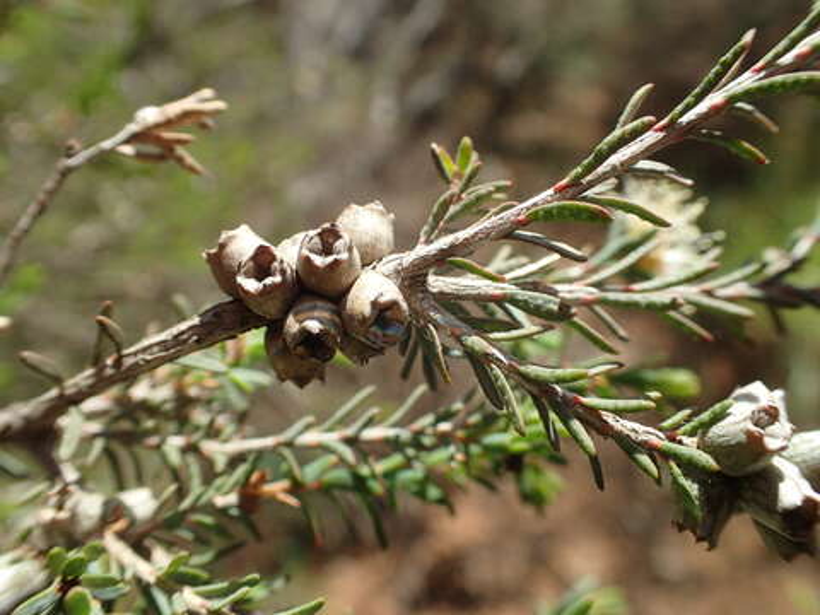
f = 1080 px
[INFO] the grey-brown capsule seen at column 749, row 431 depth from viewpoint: 0.054m
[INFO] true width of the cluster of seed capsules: 0.010m
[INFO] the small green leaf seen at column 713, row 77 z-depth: 0.056m
